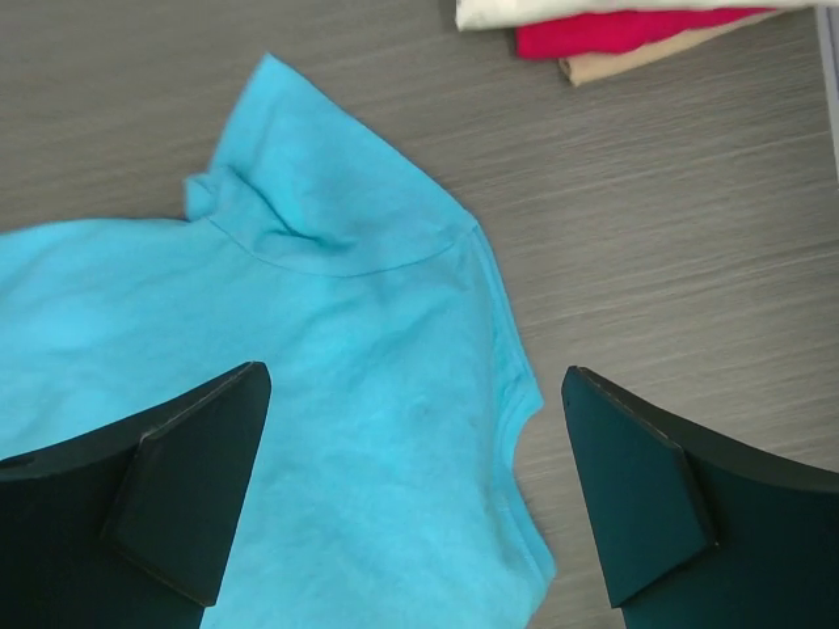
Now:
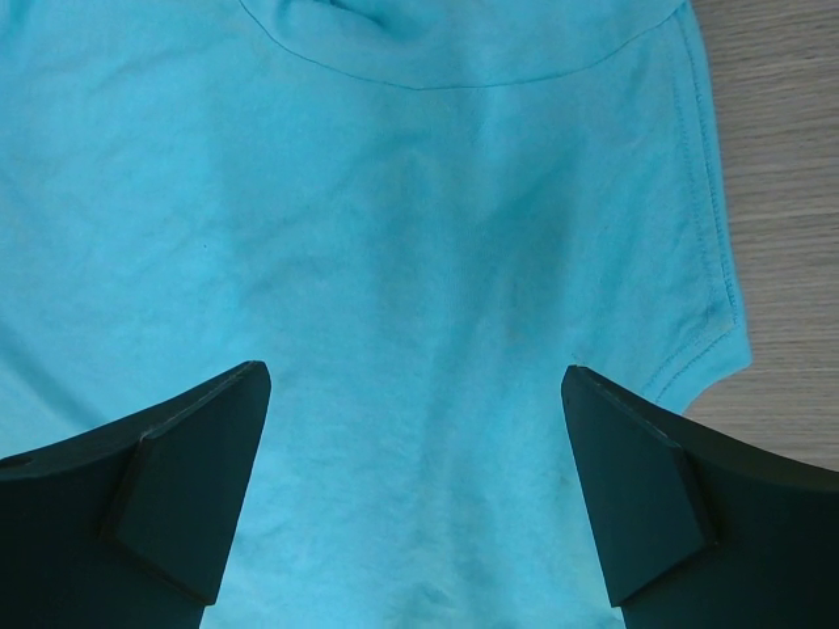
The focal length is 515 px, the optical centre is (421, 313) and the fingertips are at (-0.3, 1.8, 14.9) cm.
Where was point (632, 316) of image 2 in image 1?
[480, 387]
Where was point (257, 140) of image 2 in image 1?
[239, 317]
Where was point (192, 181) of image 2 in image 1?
[193, 349]
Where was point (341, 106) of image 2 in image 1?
[296, 291]
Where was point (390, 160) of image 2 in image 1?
[328, 320]
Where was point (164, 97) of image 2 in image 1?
[174, 298]
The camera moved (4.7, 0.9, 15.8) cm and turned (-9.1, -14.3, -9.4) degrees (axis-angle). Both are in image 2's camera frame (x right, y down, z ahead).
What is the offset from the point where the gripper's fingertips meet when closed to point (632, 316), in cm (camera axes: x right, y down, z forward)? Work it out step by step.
Match in image 1: (480, 387)
Lens distortion: small
With the camera's turn undone = (480, 387) rotated by (9.1, 14.3, 9.4) degrees = (608, 327)
Shift in x = 608 − 632 = -24 px
Pixels from centre = 608 − 421 = 187 px
Depth = (focal length × move right − pixels from centre × move ahead) / shift = (515 × 4.7 − 187 × 15.8) / (-24) = (2420.5 − 2954.6) / (-24) = -534.1 / (-24) = 22.3 cm
Right of the camera = (x − centre x) × depth / focal length = (632 − 421) × 22.3 / 515 = 9.1 cm
Down from the camera = (y − centre y) × depth / focal length = (316 − 313) × 22.3 / 515 = 0.1 cm
Offset = (right, down, depth) − fingertips = (9.1, 0.1, 22.3) − (-0.3, 1.8, 14.9) = (9.4, -1.7, 7.4) cm
Would the fingertips close on that exact spot? no
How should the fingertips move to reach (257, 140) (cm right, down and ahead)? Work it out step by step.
Match in image 1: (239, 317)
Lens distortion: small
With the camera's turn undone = (239, 317) rotated by (9.1, 14.3, 9.4) degrees = (381, 218)
Shift in x = 381 − 257 = 124 px
Pixels from centre = 381 − 421 = -40 px
Depth = (focal length × move right − pixels from centre × move ahead) / shift = (515 × 4.7 − (-40) × 15.8) / 124 = (2420.5 − (-632)) / 124 = 3052.5 / 124 = 24.6 cm
Right of the camera = (x − centre x) × depth / focal length = (257 − 421) × 24.6 / 515 = -7.8 cm
Down from the camera = (y − centre y) × depth / focal length = (140 − 313) × 24.6 / 515 = -8.3 cm
Offset = (right, down, depth) − fingertips = (-7.8, -8.3, 24.6) − (-0.3, 1.8, 14.9) = (-7.5, -10.1, 9.7) cm
Would the fingertips close on that exact spot? no
